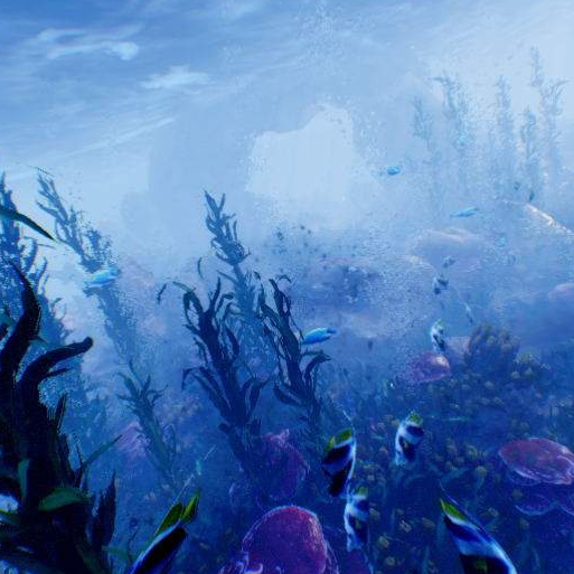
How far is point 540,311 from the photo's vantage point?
9.65 meters

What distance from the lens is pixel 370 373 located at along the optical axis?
1060 centimetres

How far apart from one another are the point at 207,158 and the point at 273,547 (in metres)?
30.7

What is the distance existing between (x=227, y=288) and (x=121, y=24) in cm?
1154

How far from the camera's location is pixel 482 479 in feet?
18.3

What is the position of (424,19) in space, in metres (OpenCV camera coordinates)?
(8.69, -16.97, 22.14)

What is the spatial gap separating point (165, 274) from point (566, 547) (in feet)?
91.9

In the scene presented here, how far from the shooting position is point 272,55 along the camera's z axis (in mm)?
20432

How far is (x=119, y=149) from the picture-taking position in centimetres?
3433

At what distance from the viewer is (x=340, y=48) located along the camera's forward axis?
23017mm

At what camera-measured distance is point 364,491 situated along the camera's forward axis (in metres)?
4.30

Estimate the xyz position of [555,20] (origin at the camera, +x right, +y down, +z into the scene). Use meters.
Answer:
(26.11, -26.01, 34.34)

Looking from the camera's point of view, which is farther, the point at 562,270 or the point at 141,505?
the point at 562,270

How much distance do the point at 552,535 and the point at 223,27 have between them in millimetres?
18839

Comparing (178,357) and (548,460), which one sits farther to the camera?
(178,357)

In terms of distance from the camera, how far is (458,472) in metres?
5.73

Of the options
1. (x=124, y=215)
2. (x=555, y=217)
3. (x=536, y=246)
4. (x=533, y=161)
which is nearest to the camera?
(x=536, y=246)

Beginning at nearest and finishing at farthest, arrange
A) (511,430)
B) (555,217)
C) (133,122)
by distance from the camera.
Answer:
(511,430) → (555,217) → (133,122)

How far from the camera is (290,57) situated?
2180 centimetres

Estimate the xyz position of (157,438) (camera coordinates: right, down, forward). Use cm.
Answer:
(-209, 240, 580)

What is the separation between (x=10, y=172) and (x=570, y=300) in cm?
3956

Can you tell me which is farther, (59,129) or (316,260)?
(59,129)

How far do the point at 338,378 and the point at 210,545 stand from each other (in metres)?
5.83
